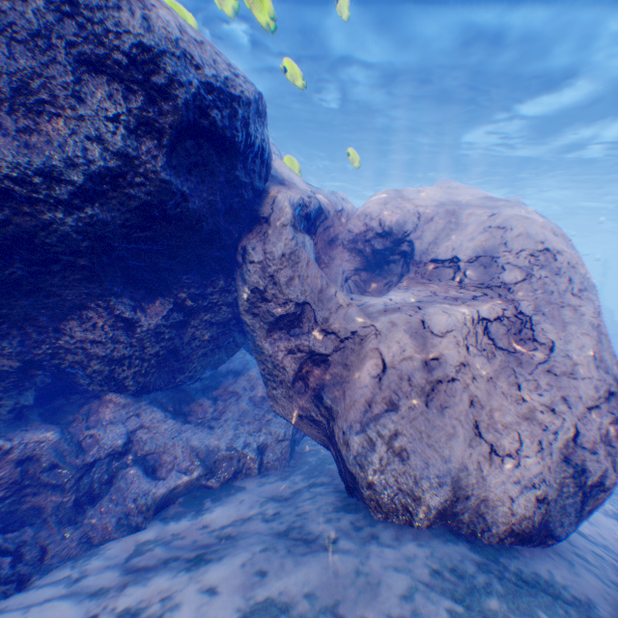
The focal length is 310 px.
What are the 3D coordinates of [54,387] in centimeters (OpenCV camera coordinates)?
(-434, 134, 527)

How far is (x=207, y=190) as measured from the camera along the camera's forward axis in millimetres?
4129

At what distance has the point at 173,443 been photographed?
571 centimetres

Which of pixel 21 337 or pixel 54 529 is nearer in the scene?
pixel 21 337

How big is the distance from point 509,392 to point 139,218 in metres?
5.28

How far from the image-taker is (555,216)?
117 ft

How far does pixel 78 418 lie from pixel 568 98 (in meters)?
20.4

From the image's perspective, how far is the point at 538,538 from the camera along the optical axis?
360cm

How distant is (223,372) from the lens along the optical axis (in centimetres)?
744

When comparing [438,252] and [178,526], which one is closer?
[178,526]

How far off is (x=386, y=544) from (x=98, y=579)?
10.6 ft

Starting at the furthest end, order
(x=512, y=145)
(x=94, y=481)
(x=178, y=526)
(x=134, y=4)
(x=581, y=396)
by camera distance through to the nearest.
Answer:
(x=512, y=145) > (x=94, y=481) > (x=178, y=526) > (x=581, y=396) > (x=134, y=4)

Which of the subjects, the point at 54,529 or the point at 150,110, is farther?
the point at 54,529

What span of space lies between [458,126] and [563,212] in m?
25.5

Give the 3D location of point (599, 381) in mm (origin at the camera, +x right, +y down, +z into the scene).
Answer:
(3973, 998, 4230)

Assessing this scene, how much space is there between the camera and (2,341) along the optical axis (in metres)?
3.81

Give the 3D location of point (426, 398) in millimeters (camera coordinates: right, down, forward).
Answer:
(1544, 1175, 4066)

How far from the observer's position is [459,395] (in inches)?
159

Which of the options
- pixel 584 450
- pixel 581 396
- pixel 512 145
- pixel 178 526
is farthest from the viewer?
pixel 512 145

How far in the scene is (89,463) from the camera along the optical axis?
5.20 metres

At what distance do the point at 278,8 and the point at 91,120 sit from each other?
11.0 metres

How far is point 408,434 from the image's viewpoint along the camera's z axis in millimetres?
3922

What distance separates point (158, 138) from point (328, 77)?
13724 mm
